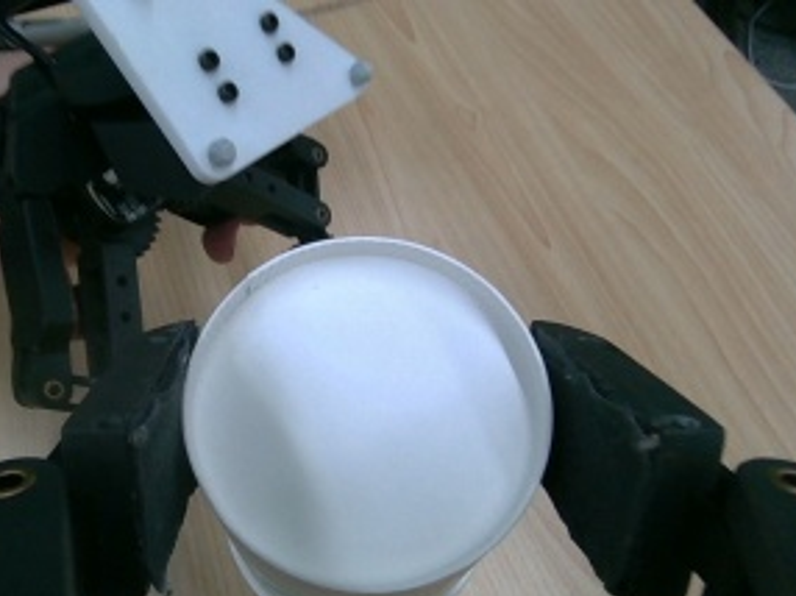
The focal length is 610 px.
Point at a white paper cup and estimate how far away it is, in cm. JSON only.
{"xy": [368, 399], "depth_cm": 8.5}
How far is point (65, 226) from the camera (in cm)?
16.8
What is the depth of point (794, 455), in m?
0.288
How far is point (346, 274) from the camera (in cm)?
9.2
